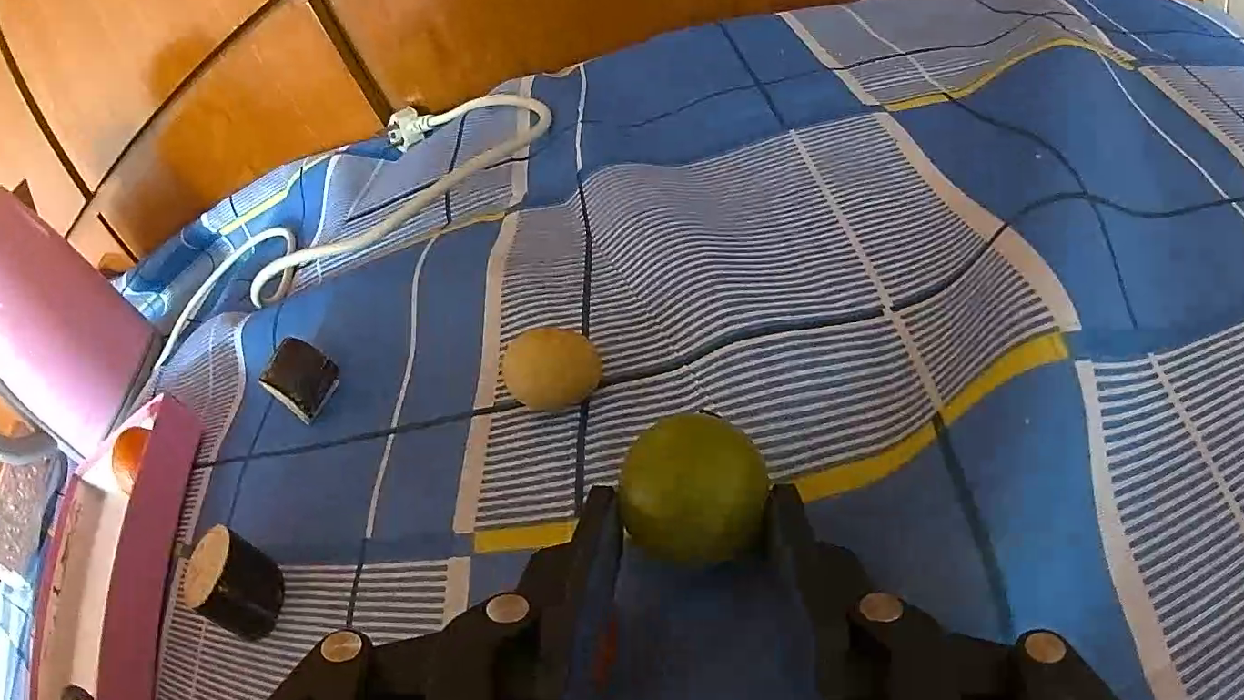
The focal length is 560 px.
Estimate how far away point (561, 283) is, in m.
0.198
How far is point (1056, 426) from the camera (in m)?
0.101
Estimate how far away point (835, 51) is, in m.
0.260
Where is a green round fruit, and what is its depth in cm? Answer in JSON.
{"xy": [695, 487], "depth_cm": 10.7}
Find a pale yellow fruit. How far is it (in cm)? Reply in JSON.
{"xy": [551, 366], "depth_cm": 15.4}
